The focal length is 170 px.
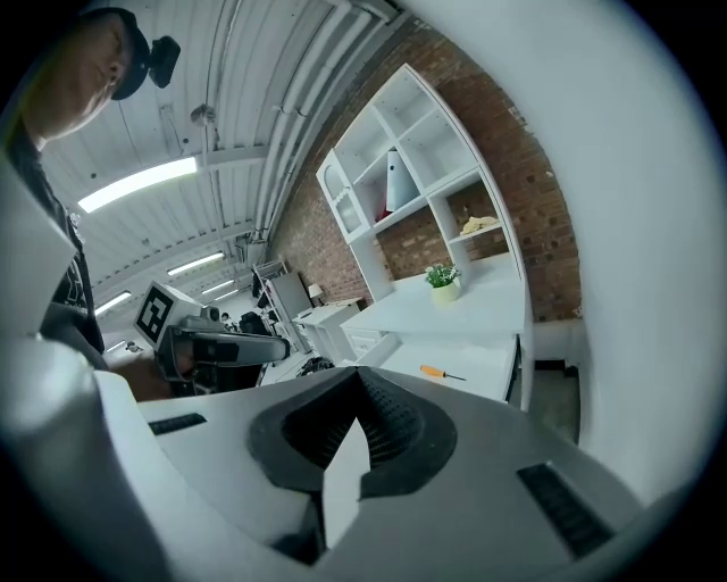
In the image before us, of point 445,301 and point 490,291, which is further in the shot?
point 445,301

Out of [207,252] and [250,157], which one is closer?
[250,157]

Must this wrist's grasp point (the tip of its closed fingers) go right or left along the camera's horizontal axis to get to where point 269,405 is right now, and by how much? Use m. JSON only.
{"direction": "left", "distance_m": 0.028}

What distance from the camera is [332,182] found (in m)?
1.187

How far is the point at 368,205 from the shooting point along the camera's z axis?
1.099 metres

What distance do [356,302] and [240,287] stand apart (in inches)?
165.50

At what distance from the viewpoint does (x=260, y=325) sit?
3518 mm

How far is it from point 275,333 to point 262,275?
1.440 meters

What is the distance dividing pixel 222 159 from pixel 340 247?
5.593 ft

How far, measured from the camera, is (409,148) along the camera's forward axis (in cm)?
75.9

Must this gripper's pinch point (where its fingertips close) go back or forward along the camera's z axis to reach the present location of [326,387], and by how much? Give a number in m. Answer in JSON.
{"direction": "back", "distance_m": 0.029}

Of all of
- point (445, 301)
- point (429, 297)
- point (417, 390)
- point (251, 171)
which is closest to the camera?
point (417, 390)

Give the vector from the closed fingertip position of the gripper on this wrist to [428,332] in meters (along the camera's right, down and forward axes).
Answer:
(0.271, 0.128, 0.506)

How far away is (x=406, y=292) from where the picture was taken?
1247 mm

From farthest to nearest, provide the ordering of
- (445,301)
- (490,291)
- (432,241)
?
1. (432,241)
2. (445,301)
3. (490,291)

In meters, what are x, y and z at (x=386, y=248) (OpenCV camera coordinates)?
(0.237, -0.319, 1.461)

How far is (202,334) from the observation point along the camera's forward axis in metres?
0.133

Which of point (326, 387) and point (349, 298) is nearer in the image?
point (326, 387)

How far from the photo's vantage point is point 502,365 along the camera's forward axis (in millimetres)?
410

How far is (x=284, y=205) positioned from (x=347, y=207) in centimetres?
196.9

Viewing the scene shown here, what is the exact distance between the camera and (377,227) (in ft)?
3.764

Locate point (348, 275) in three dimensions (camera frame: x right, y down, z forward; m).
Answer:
(-0.138, -0.113, 2.067)

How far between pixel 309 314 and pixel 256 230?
198.6 centimetres

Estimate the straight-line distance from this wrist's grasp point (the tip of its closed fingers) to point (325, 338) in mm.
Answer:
1815

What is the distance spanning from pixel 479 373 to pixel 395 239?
112.9 centimetres

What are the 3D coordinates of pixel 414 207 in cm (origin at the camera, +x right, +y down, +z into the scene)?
(32.3, -46.0, 94.0)

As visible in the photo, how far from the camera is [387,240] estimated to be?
56.00 inches
